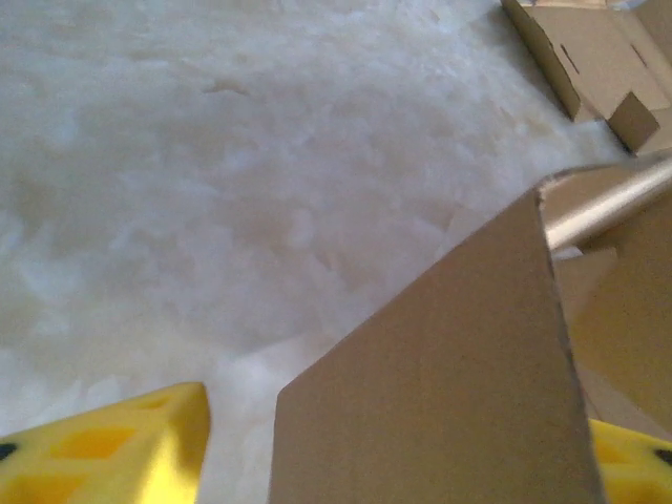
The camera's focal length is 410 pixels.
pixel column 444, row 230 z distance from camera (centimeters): 28.8
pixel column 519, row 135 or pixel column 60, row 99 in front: pixel column 60, row 99
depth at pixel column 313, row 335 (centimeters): 22.7
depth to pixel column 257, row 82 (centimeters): 27.5
